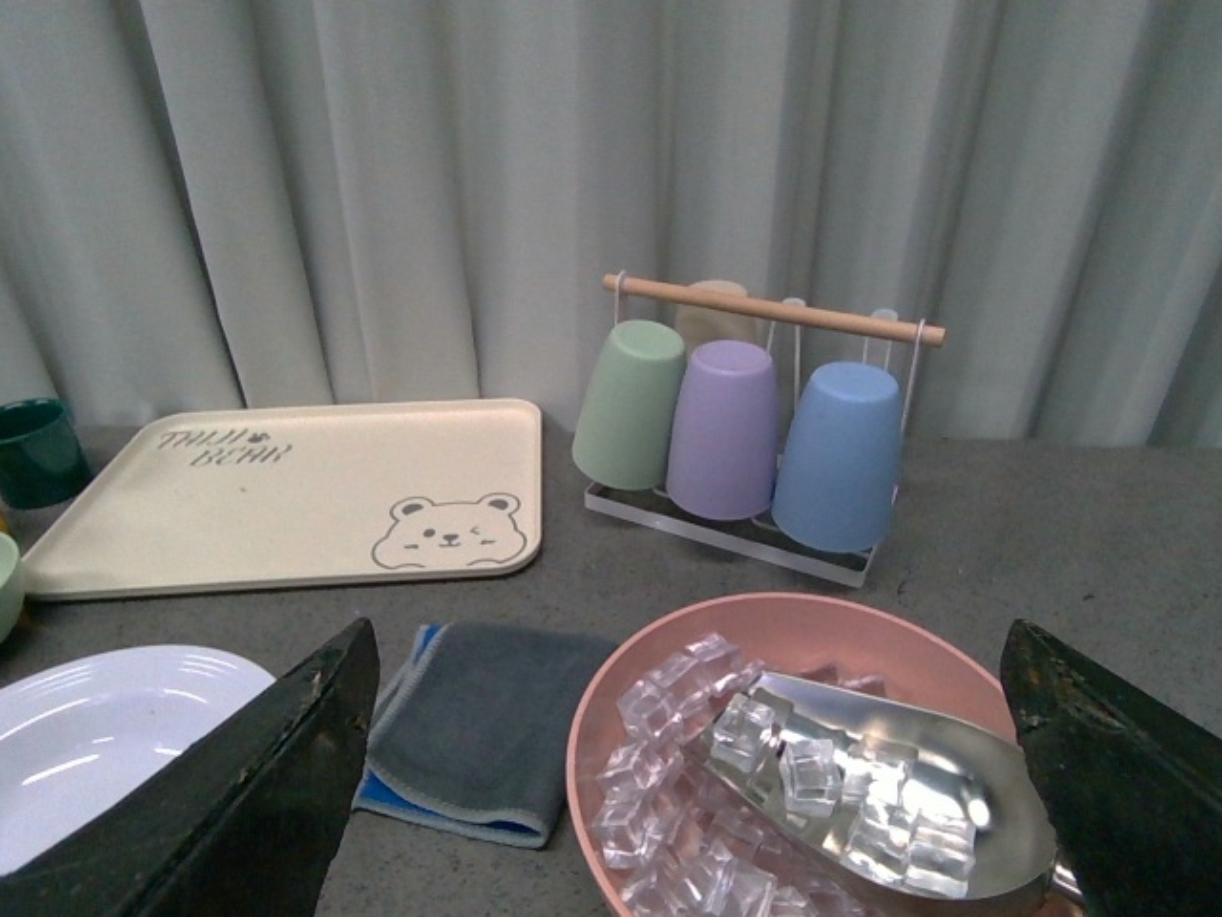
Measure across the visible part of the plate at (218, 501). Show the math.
Actual span ~ 39.0 cm
Edge pixels: (66, 509), (539, 484)
Span in the image = sqrt((539 - 66)**2 + (509 - 484)**2) = 474 px
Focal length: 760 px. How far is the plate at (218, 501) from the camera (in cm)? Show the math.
Depth = focal length * actual span / span in the image = 760 * 39.0 / 474 = 62.5 cm
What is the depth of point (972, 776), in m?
0.298
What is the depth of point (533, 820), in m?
0.368
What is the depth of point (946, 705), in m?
0.353
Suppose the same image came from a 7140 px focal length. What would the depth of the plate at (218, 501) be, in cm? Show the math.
Depth = focal length * actual span / span in the image = 7140 * 39.0 / 474 = 587.5 cm
